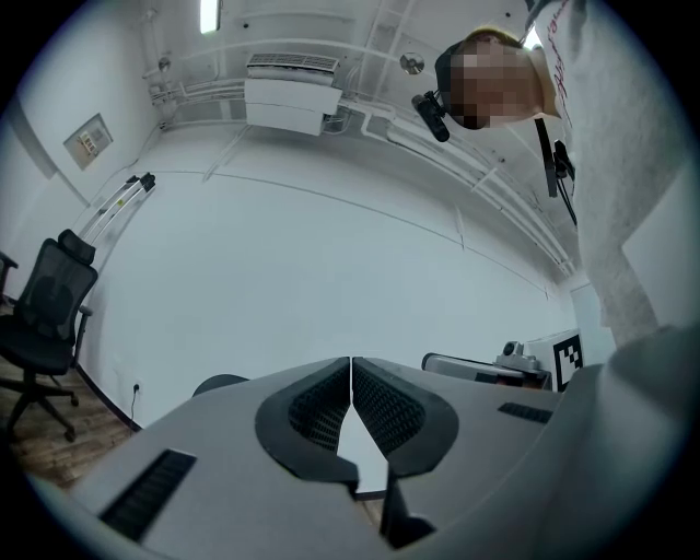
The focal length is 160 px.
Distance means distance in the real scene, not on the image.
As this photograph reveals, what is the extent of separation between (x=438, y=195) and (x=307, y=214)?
1636 mm

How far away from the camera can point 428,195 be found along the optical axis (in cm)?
172.5

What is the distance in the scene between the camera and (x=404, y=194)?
62.96 inches

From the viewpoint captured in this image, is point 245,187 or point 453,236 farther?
point 453,236

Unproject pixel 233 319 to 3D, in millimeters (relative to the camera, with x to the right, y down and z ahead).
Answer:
(-671, 237, 821)

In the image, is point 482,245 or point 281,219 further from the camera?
point 482,245

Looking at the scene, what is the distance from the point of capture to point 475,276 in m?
1.457

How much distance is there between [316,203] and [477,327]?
69.07 inches

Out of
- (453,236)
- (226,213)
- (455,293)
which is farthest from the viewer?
(453,236)

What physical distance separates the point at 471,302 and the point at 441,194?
55.22 inches

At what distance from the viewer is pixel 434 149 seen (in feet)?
4.322

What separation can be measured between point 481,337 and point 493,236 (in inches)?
61.52

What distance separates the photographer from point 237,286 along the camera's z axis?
892 millimetres

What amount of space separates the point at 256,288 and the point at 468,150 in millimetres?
2377

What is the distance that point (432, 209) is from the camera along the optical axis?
64.44 inches

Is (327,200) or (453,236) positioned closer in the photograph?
(327,200)

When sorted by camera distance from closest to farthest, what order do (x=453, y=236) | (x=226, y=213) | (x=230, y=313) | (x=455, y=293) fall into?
1. (x=230, y=313)
2. (x=226, y=213)
3. (x=455, y=293)
4. (x=453, y=236)

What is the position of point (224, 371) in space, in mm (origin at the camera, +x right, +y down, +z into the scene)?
(-690, 510, 709)

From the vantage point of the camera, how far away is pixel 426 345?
1061 millimetres

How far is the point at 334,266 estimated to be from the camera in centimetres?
109.7

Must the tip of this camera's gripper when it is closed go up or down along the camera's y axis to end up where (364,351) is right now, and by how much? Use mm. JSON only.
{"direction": "down", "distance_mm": 388}

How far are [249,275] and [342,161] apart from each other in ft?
4.901

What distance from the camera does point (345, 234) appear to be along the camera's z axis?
1.213 m

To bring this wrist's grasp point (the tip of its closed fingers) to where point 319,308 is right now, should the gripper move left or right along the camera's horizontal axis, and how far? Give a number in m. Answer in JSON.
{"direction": "left", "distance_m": 0.192}

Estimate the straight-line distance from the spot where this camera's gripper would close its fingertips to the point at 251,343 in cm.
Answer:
94.5

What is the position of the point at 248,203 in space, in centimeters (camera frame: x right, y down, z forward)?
(-79.0, -58.3, 110.4)

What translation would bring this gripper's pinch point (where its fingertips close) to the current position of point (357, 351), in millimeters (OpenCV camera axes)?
(32, 382, 827)
